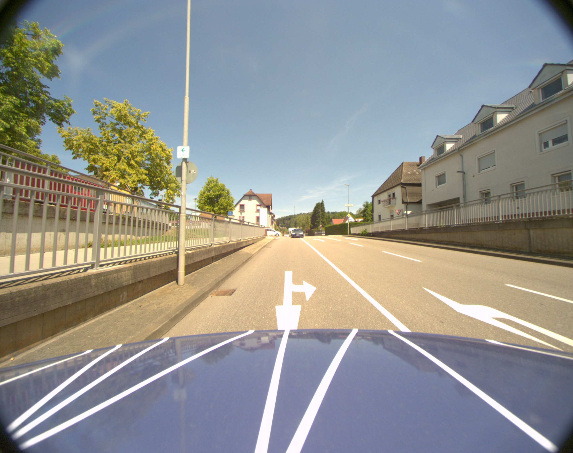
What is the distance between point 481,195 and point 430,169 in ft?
22.1

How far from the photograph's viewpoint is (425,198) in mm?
22934

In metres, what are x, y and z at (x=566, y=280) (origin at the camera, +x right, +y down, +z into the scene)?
(7.57, 1.40, 5.46)

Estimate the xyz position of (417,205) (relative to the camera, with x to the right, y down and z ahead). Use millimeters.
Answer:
(17247, -3139, 26700)

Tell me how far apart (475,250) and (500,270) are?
4516 millimetres

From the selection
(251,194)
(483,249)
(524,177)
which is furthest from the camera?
(251,194)

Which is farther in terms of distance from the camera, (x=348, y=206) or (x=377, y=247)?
(x=348, y=206)

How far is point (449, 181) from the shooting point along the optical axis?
19.8 metres

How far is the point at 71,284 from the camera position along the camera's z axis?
2.93m

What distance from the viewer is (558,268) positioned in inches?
252

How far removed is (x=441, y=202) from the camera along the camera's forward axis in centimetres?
2071

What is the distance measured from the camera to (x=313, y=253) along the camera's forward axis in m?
12.1

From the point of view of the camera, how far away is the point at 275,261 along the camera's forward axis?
9.68 meters

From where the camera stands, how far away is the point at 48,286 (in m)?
2.84

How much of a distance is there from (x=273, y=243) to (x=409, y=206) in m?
19.2

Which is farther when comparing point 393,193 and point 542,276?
point 393,193

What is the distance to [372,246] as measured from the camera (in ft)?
47.7

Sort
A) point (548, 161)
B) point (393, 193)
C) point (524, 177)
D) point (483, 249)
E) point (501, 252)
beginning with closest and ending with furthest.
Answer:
1. point (501, 252)
2. point (483, 249)
3. point (548, 161)
4. point (524, 177)
5. point (393, 193)

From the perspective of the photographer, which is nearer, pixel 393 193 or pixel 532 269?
pixel 532 269

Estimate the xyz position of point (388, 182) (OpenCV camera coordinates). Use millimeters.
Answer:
(16331, -7510, 32596)

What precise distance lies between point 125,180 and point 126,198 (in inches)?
182

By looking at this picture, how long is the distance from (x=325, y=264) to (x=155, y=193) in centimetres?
1534

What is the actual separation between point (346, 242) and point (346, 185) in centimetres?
1656
